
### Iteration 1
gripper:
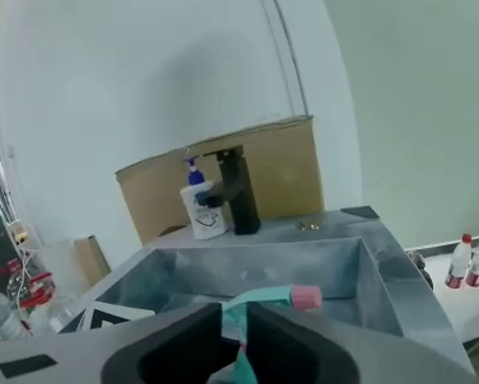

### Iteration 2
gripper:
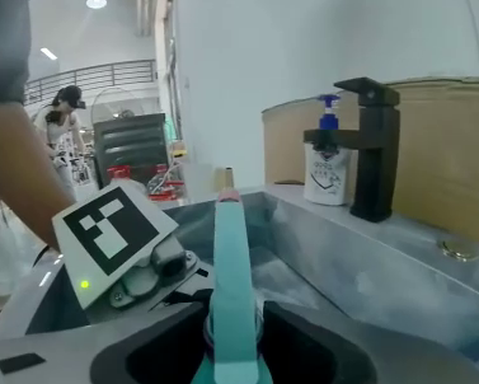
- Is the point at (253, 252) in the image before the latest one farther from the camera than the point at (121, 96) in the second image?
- No.
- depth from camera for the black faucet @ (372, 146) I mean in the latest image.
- About 18.9cm.
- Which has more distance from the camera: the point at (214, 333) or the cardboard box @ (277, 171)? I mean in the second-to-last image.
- The cardboard box @ (277, 171).
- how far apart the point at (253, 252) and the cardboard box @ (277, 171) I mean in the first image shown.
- About 18.5cm.
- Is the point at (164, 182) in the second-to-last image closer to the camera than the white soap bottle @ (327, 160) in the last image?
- No.
